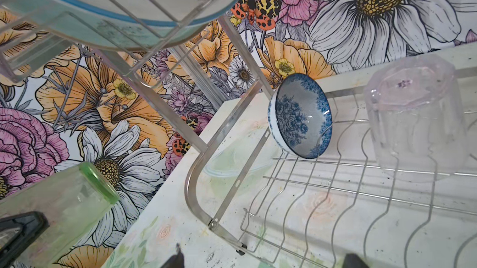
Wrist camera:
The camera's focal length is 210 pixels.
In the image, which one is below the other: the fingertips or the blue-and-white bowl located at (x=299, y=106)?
In the image, the fingertips are below the blue-and-white bowl located at (x=299, y=106).

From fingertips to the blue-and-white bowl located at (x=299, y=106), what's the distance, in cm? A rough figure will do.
Straight-line range from the fingertips to the blue-and-white bowl located at (x=299, y=106): 29 centimetres.

